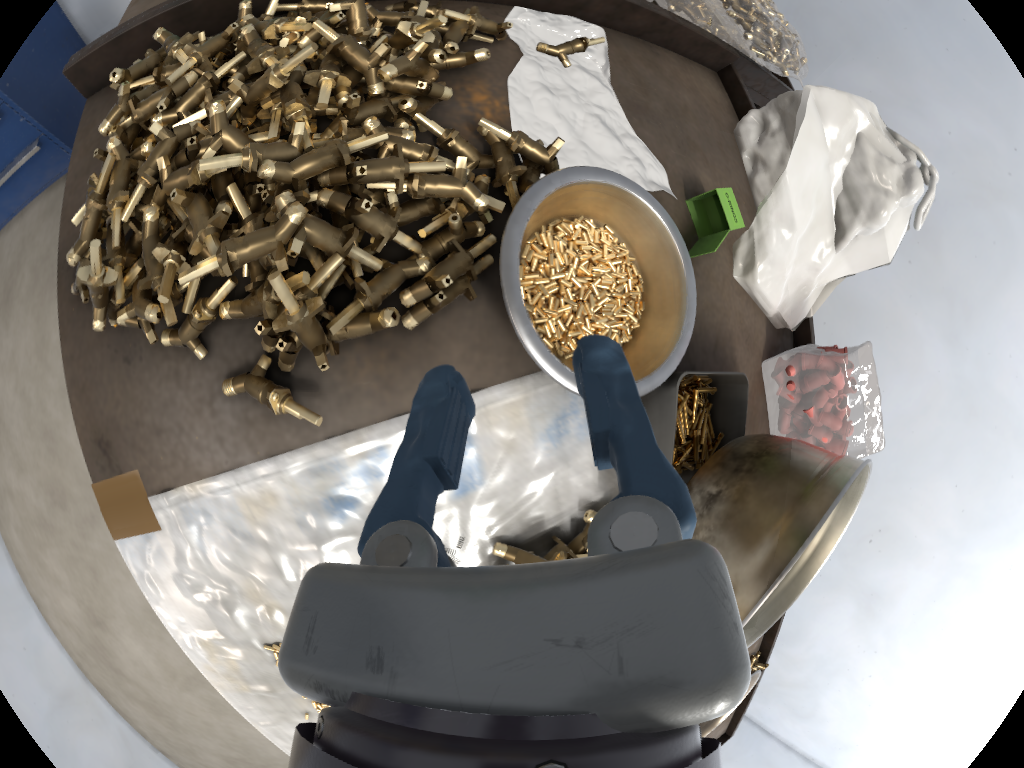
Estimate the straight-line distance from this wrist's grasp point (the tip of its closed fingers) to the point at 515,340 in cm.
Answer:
11.5

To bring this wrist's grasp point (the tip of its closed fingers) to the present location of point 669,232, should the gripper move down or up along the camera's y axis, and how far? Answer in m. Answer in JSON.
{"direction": "up", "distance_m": 0.105}

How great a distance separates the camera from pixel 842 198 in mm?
224

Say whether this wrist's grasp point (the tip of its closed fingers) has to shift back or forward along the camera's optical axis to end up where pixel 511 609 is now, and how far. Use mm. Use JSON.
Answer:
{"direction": "back", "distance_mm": 82}

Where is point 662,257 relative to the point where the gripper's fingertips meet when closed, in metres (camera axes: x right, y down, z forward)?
(0.107, -0.091, 0.113)

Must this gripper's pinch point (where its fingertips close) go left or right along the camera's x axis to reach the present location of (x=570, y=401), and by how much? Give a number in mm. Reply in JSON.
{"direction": "right", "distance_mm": 38}

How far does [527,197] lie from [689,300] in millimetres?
135

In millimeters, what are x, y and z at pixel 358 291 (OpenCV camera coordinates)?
(-82, -49, 176)

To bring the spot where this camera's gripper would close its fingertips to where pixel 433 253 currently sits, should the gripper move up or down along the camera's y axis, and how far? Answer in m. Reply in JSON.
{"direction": "up", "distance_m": 0.074}

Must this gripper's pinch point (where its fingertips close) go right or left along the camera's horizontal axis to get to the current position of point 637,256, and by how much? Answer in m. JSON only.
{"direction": "right", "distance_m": 0.091}

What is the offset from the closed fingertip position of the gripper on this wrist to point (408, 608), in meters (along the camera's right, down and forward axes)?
(-0.018, 0.034, -0.079)

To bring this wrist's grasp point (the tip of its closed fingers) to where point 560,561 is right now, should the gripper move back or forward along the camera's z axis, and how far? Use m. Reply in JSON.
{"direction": "back", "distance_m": 0.076}

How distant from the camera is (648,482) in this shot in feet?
0.229

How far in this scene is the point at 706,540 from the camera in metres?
0.183

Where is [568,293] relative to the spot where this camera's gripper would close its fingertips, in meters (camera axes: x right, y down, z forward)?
(0.033, -0.056, 0.099)

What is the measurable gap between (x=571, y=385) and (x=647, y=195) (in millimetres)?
143

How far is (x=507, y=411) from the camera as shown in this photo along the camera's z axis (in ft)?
0.771

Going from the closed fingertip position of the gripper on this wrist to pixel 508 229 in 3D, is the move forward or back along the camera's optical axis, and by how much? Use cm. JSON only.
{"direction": "forward", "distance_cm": 5.4}

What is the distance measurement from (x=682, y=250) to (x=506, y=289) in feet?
0.461

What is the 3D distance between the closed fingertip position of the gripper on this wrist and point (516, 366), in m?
0.113
